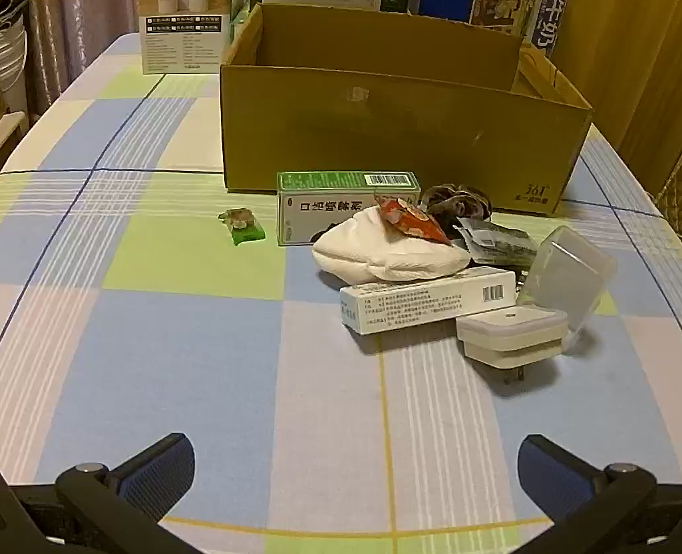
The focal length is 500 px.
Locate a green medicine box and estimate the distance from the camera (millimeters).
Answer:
(347,208), 402 millimeters

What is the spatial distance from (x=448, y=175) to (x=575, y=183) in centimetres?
21.0

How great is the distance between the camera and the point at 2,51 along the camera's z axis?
115.6cm

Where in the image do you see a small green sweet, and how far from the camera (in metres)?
[243, 225], 0.415 metres

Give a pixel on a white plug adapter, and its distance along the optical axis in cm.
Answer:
[510,334], 29.6 cm

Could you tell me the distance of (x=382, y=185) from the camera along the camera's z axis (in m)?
0.398

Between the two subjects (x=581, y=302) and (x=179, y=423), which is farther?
(x=581, y=302)

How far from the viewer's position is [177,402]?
30.0 cm

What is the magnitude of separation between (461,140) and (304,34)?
25.9 centimetres

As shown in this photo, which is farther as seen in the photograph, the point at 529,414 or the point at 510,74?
the point at 510,74

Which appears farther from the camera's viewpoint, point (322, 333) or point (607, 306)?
point (607, 306)

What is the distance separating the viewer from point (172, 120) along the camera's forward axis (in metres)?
0.561

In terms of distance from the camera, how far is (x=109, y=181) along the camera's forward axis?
1.530 ft

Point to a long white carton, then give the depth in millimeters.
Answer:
(424, 298), 337 millimeters

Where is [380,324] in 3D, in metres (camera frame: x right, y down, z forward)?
(0.026, 0.032, 0.329)

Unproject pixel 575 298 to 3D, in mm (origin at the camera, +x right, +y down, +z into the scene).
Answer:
(167, 13, 326)

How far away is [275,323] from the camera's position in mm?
356

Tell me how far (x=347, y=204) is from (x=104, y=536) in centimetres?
35.0

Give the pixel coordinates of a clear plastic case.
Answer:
[567,278]

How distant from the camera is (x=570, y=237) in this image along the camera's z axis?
12.84 inches

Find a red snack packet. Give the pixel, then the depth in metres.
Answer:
[410,218], 0.361 metres

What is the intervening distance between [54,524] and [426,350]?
29.9 centimetres

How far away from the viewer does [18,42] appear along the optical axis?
1.220 metres
